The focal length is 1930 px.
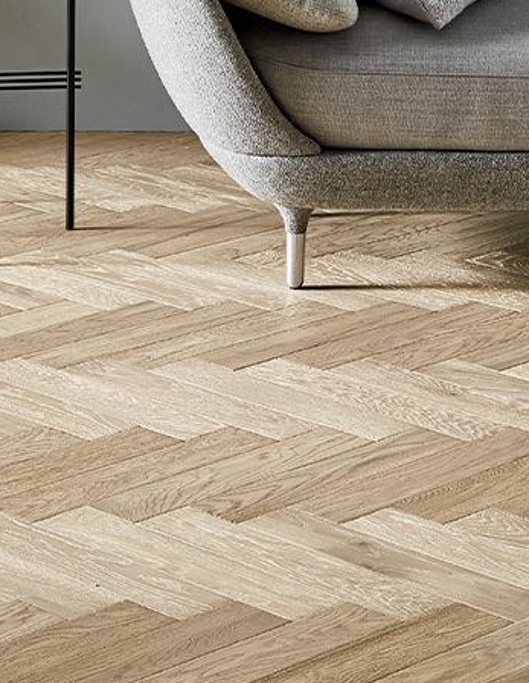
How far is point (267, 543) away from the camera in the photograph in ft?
7.46

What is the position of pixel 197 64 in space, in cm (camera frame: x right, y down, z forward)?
(-11, -44, 310)

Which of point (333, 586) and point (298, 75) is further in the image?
point (298, 75)

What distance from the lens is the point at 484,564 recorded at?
7.35ft

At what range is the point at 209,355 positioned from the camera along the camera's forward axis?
2.92 m

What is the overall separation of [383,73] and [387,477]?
0.85m

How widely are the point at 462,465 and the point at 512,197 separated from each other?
0.73 metres

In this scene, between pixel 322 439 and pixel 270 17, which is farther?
pixel 270 17

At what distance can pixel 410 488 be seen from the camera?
245cm

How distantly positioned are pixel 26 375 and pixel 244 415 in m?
0.35

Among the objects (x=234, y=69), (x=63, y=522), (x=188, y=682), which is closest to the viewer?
(x=188, y=682)

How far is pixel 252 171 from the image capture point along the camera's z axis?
123 inches

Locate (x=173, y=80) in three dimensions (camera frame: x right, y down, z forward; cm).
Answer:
(-15, -43, 320)

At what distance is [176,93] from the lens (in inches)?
127

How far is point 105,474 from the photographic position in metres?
2.46

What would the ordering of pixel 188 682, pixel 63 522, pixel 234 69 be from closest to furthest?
pixel 188 682
pixel 63 522
pixel 234 69

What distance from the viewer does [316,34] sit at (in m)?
3.14

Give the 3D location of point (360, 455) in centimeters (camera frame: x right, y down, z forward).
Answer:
(13, 15, 256)

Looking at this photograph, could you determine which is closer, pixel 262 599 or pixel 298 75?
pixel 262 599

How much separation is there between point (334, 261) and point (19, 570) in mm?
1385

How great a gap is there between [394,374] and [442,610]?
0.79 metres

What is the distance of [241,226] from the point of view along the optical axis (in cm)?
366

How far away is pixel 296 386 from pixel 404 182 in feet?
1.57
